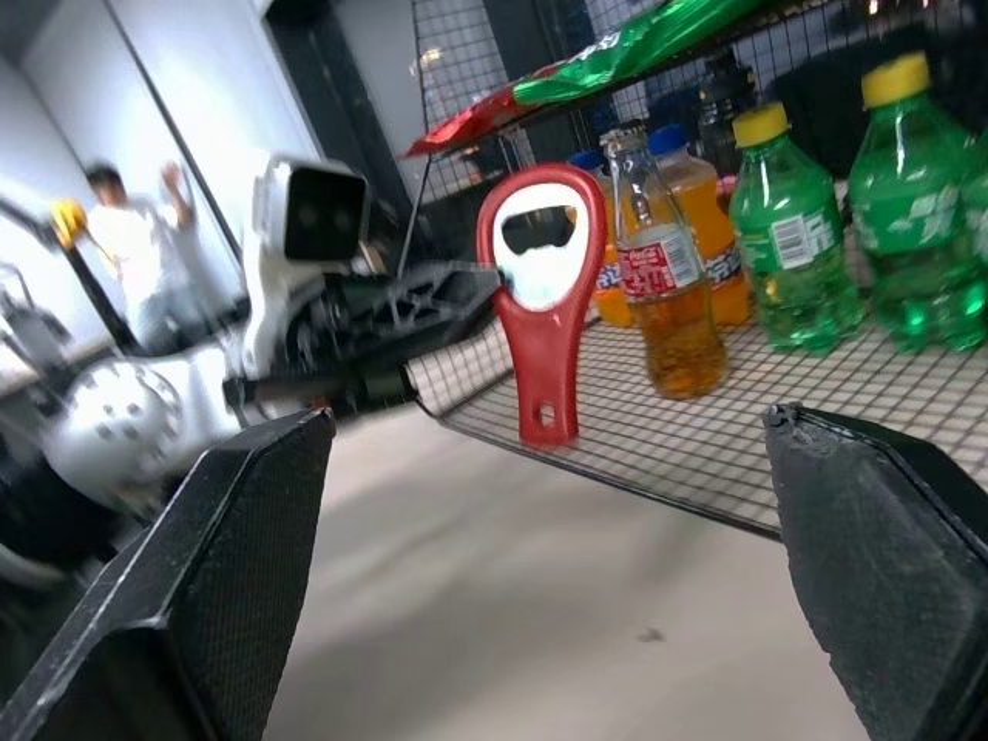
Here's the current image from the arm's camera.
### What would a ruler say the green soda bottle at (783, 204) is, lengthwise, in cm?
15.5 centimetres

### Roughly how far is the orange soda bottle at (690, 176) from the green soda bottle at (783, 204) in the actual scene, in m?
0.097 metres

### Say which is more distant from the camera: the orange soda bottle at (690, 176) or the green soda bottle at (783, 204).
The orange soda bottle

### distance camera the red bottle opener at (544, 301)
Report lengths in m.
0.204 metres

